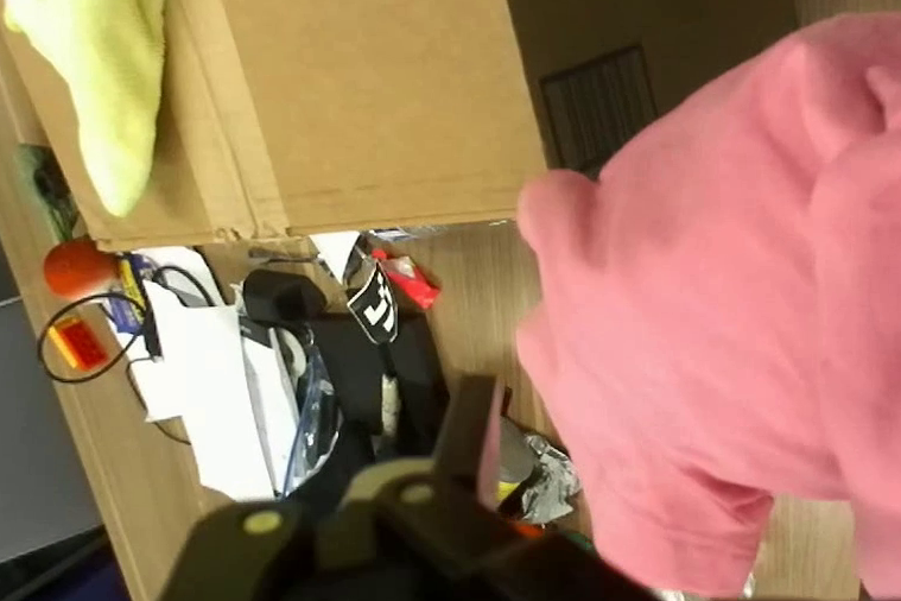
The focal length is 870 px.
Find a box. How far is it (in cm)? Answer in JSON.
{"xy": [448, 14], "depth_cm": 30.7}
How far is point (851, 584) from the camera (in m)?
0.645
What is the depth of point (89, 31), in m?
0.375
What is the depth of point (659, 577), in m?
0.239
